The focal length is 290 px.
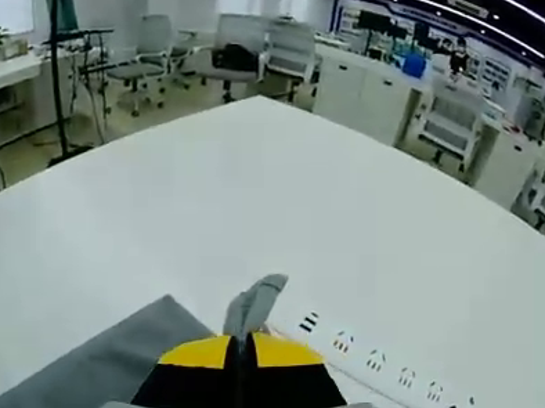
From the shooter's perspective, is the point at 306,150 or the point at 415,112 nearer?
the point at 306,150

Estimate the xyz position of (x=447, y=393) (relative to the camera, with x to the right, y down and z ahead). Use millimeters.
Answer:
(208, 210, 237)

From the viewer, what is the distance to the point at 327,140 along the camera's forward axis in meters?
0.694

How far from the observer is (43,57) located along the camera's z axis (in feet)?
4.451

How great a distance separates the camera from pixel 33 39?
2408mm

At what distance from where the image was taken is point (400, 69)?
2.754 metres

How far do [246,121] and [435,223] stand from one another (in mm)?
493

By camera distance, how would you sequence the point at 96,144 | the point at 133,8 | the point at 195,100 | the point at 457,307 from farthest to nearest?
1. the point at 133,8
2. the point at 195,100
3. the point at 96,144
4. the point at 457,307

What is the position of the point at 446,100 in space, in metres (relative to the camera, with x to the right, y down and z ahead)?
(1.435, -0.825, 1.974)

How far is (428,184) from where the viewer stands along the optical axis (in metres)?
0.618

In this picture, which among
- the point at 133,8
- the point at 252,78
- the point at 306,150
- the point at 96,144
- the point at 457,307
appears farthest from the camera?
the point at 133,8

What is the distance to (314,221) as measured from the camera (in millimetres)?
438

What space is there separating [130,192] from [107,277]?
16.6 centimetres

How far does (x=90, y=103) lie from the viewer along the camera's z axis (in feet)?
7.829

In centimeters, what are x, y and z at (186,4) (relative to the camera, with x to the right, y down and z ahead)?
(-106.9, -271.5, 317.7)

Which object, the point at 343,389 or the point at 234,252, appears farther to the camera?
the point at 234,252

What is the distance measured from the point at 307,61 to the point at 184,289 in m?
2.473

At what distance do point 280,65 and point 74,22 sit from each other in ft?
5.845

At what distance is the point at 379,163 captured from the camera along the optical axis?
64.7 centimetres

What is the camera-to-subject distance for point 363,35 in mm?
4609

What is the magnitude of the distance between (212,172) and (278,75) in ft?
7.338

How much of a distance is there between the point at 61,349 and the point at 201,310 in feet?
0.508

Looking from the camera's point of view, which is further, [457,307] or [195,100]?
[195,100]
